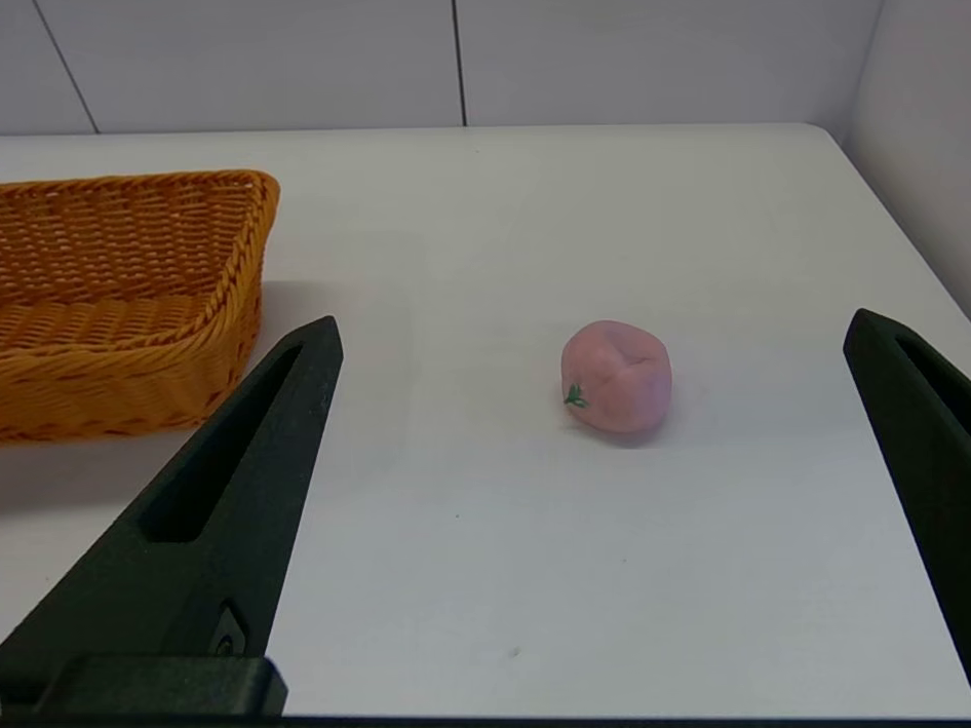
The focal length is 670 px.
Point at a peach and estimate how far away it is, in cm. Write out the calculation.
Position in the image: (617, 376)
Opposite edges: (616, 321), (616, 436)
Size in pixels = 436 - 321 = 115 px
Real size ~ 6.4 cm
Distance from the camera = focal length * real size / size in pixels = 670 * 6.4 / 115 = 37.3 cm
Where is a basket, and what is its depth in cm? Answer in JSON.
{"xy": [69, 297], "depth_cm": 47.6}
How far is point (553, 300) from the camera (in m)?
0.461
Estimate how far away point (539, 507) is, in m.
0.344
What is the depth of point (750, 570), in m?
0.315
